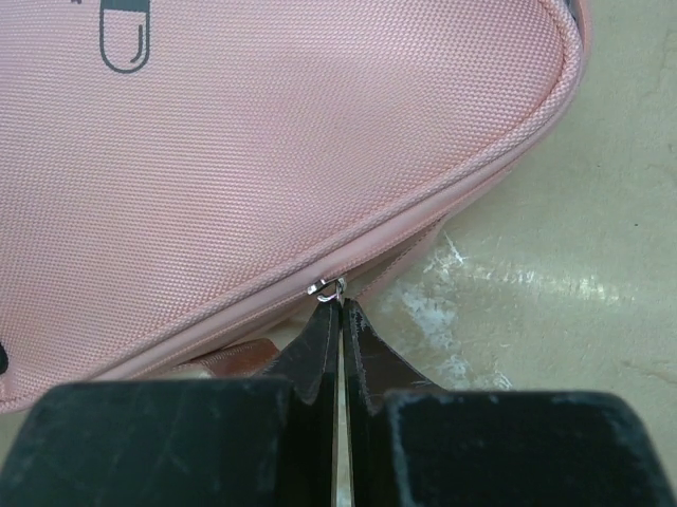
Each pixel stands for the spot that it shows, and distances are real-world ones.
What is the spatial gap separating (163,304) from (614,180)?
214mm

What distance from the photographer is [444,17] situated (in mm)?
126

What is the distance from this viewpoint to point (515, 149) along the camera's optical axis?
0.389ft

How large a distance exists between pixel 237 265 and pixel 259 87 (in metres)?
0.06

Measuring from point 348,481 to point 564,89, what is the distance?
19.3 centimetres

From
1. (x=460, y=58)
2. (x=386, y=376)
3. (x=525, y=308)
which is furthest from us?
(x=525, y=308)

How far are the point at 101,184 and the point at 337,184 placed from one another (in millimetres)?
80

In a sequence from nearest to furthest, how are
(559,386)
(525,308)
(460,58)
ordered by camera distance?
(559,386), (460,58), (525,308)

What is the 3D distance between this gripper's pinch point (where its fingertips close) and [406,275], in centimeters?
7.6

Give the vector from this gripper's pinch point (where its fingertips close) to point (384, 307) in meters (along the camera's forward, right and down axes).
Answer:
(0.068, 0.021, 0.007)

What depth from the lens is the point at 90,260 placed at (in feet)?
0.46

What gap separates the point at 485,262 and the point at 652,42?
142mm

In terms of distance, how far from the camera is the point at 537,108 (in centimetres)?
11.9

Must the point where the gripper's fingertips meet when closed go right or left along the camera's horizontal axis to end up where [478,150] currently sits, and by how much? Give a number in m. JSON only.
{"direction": "right", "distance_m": 0.039}

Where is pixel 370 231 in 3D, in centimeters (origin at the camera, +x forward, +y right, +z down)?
(12.0, 0.7, -0.8)

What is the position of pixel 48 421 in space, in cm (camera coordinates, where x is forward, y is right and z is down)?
(3.2, -2.3, 1.3)

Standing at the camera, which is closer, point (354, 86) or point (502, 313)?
point (354, 86)

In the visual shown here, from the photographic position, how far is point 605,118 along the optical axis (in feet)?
0.69

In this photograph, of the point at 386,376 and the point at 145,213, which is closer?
the point at 386,376

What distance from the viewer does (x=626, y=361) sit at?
0.20m

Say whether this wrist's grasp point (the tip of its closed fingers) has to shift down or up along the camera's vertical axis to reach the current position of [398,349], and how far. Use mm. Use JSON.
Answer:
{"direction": "down", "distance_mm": 28}

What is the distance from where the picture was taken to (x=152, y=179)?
133 mm

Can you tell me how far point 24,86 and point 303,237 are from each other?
0.371 feet

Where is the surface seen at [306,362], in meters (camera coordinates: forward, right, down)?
(0.088, -0.009, 0.022)

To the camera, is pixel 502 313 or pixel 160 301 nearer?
pixel 160 301

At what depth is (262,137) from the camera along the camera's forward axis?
12.8 centimetres

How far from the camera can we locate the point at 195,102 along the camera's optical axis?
0.433ft
